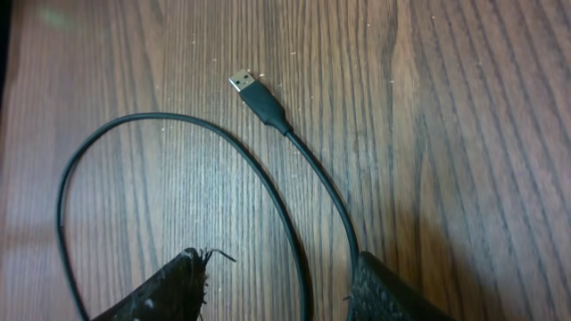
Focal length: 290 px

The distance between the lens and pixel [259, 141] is 0.17 meters.
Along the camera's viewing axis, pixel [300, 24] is 0.17 meters out.
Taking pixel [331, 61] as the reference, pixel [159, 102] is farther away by 0.04 meters.
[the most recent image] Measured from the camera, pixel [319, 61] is 0.16 meters away.
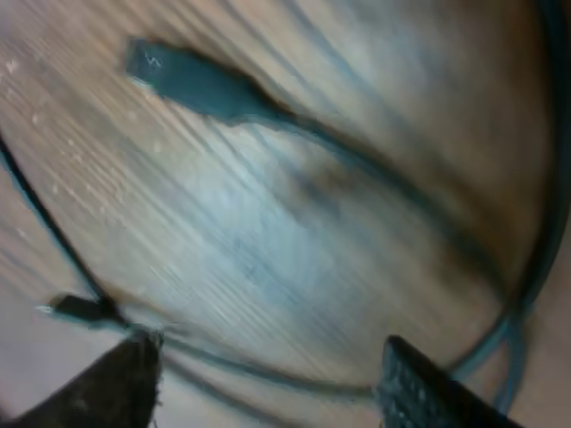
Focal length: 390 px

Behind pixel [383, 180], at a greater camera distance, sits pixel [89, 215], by 0.05 meters.
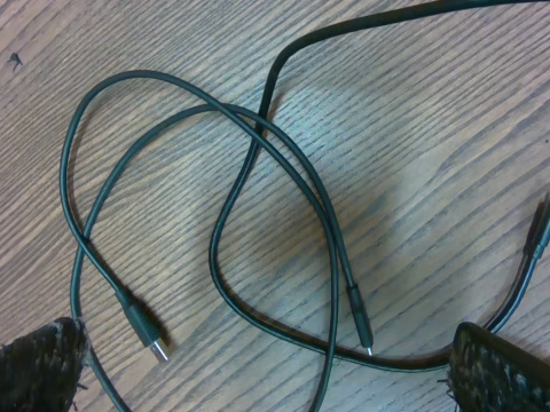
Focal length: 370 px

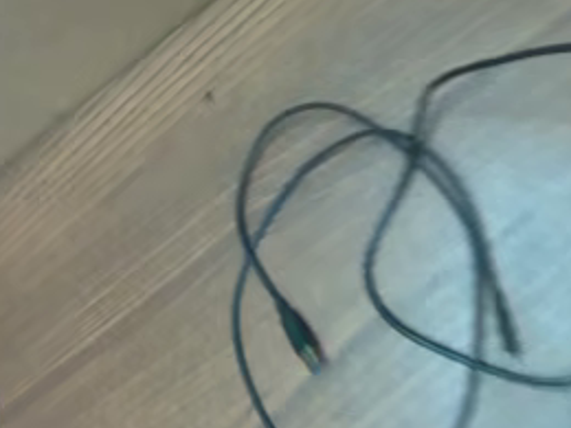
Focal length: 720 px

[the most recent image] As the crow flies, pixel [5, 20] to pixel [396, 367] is 0.32 meters.
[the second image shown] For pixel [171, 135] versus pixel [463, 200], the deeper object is pixel [171, 135].
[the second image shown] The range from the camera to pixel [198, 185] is 0.13 meters.
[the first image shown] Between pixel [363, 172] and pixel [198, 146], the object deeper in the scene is pixel [198, 146].
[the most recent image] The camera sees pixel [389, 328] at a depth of 0.42 meters.
